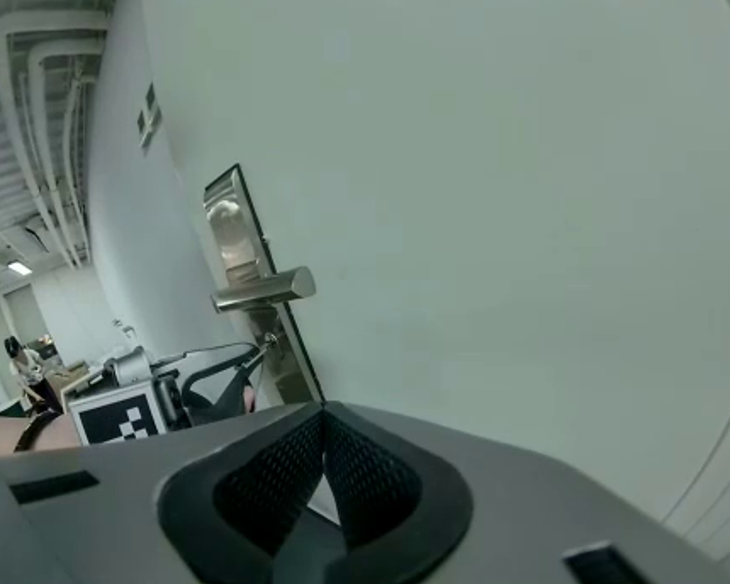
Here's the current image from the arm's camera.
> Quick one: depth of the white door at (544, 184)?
148 mm.
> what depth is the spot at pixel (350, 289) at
247 mm.
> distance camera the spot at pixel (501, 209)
166 mm.
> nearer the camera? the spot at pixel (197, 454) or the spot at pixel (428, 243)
The spot at pixel (197, 454).
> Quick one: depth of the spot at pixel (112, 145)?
662 mm.
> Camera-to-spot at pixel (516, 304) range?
185 mm.
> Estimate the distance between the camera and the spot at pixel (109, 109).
594 mm.
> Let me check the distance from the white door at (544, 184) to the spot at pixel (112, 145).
1364 mm.
